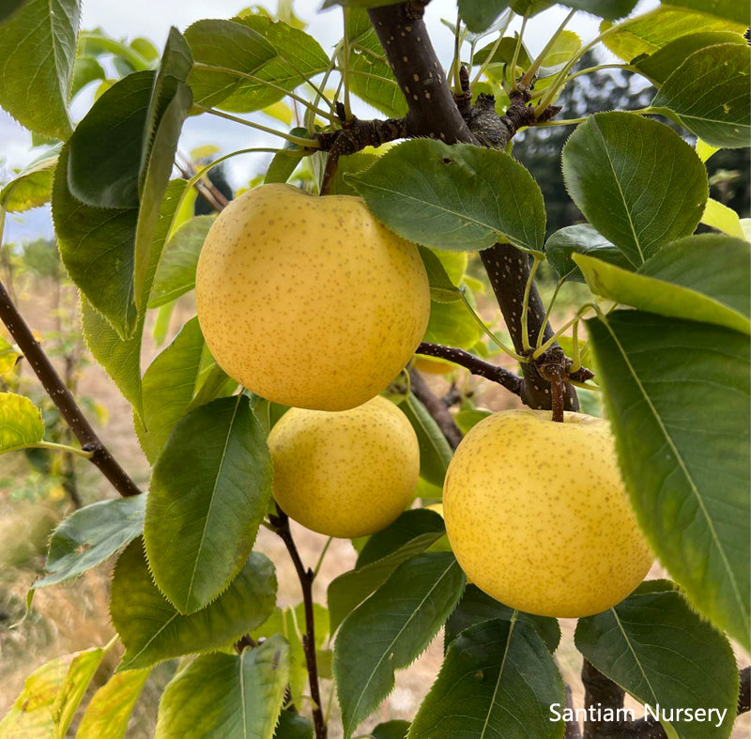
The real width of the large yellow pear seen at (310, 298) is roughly 0.077 meters.
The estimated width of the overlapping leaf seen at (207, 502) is 0.043 meters.
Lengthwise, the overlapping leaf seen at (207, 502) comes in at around 0.082 meters.
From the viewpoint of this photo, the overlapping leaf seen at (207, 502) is 0.382 meters away.
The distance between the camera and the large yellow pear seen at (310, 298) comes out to 0.325 meters.
